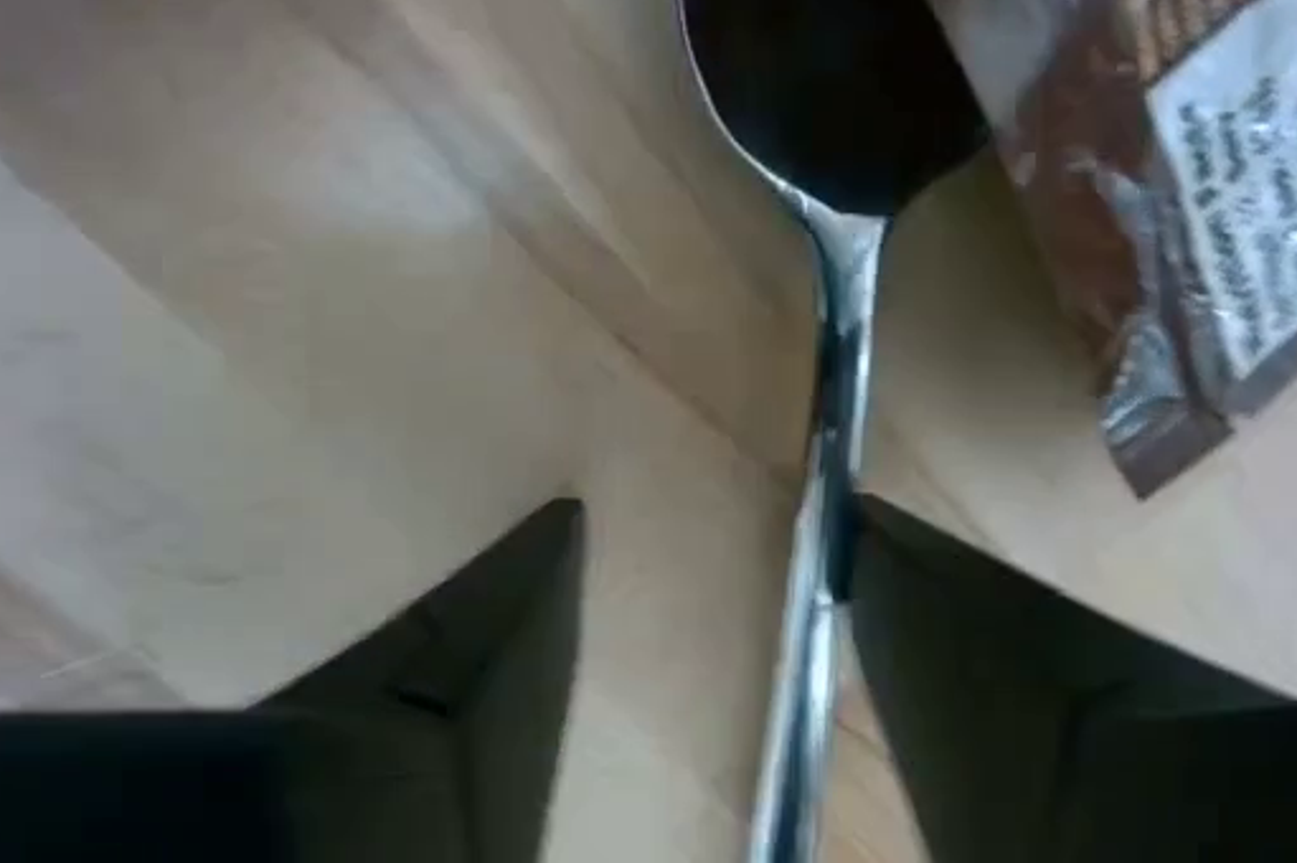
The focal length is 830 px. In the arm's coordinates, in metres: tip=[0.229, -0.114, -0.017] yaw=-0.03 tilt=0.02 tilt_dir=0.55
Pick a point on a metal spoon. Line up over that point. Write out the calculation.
Metal spoon: pixel (833, 331)
Spot straight below the gripper: (726, 541)
Offset right in the picture ≈ 0.011 m
Offset up in the picture ≈ 0.029 m
Picture right, in the arm's axes = (cos(yaw), sin(yaw)) = (cos(-0.03), sin(-0.03)) = (1.000, -0.030)
Picture up, in the arm's axes = (-sin(yaw), cos(yaw)) = (0.030, 1.000)
Move = offset right * picture right + offset up * picture up = 0.011 * (1.000, -0.030) + 0.029 * (0.030, 1.000) = (0.012, 0.029) m
New position = tip + move = (0.229, -0.114) + (0.012, 0.029) = (0.241, -0.085) m
Length of the move = sqrt(0.012^2 + 0.029^2) = 0.031 m
Lined up before the move (within 0.02 m)? 0.031 >= 0.02, so no
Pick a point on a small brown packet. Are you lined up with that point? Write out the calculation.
Small brown packet: pixel (1224, 156)
Spot straight below the gripper: (726, 541)
Offset right in the picture ≈ 0.046 m
Offset up in the picture ≈ 0.050 m
Picture right, in the arm's axes = (cos(yaw), sin(yaw)) = (cos(-0.03), sin(-0.03)) = (1.000, -0.030)
Picture up, in the arm's axes = (-sin(yaw), cos(yaw)) = (0.030, 1.000)
Move = offset right * picture right + offset up * picture up = 0.046 * (1.000, -0.030) + 0.050 * (0.030, 1.000) = (0.048, 0.049) m
New position = tip + move = (0.229, -0.114) + (0.048, 0.049) = (0.277, -0.065) m
Length of the move = sqrt(0.048^2 + 0.049^2) = 0.069 m
Lined up (within 0.02 m)? 0.069 >= 0.02, so no
